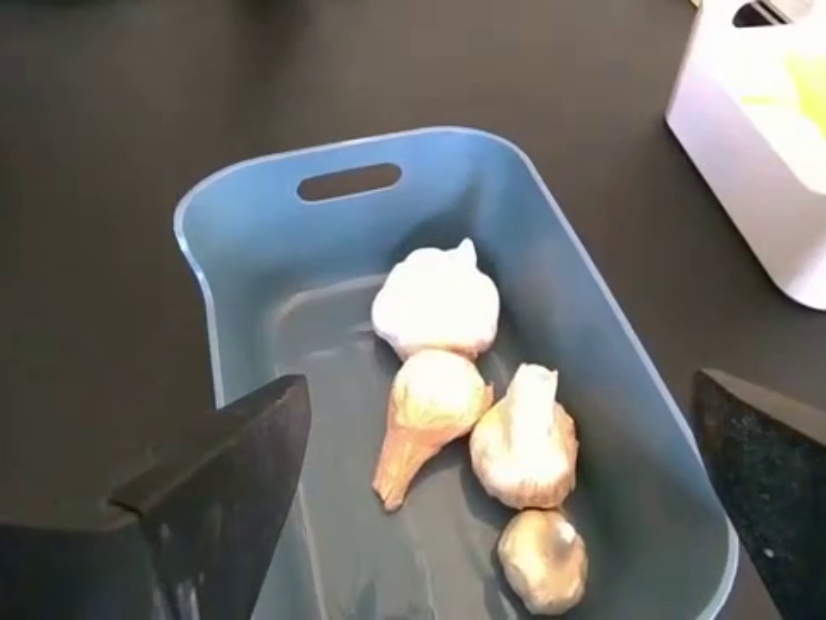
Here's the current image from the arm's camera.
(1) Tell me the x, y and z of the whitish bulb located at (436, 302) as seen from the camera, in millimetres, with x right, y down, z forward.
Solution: -1, -4, 242
